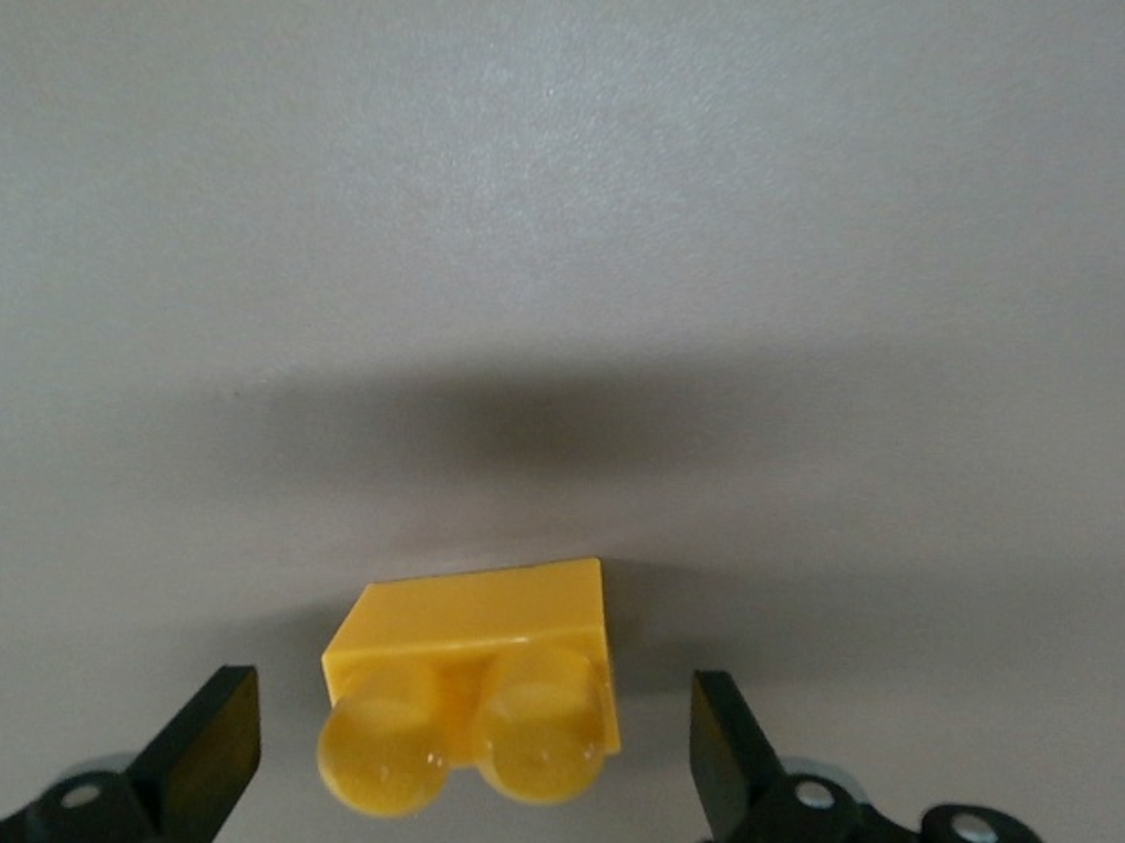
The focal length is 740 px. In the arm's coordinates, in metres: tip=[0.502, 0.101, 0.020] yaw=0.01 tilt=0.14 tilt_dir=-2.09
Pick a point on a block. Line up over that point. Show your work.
Block: pixel (474, 694)
Spot straight below the gripper: (478, 685)
Gap right in the picture ~ 0.000 m
Gap up in the picture ~ 0.000 m
Picture right, in the arm's axes = (cos(yaw), sin(yaw)) = (cos(0.01), sin(0.01)) = (1.000, 0.010)
Picture up, in the arm's axes = (-sin(yaw), cos(yaw)) = (-0.010, 1.000)
Move = gap right * picture right + gap up * picture up = 0.000 * (1.000, 0.010) + 0.000 * (-0.010, 1.000) = (0.000, 0.000) m
New position = tip + move = (0.502, 0.101) + (0.000, 0.000) = (0.502, 0.101) m
Distance to move = sqrt(0.000**2 + 0.000**2) = 0.000 m
Lined up already (within 0.02 m)? 0.000 < 0.02, so yes
